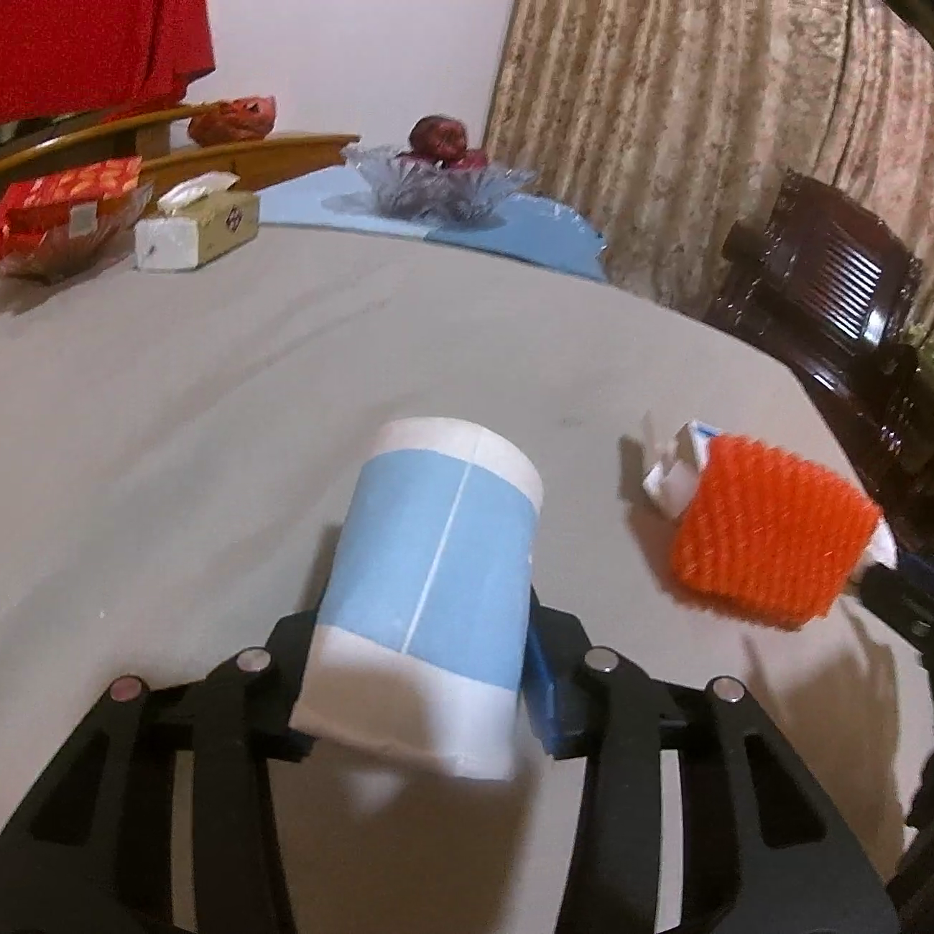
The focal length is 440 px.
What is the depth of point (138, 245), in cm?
32.8
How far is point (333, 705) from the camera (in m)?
0.063
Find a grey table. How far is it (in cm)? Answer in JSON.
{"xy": [138, 430], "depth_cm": 19.4}
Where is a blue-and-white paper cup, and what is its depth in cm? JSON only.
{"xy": [425, 604], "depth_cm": 7.6}
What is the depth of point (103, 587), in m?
0.134
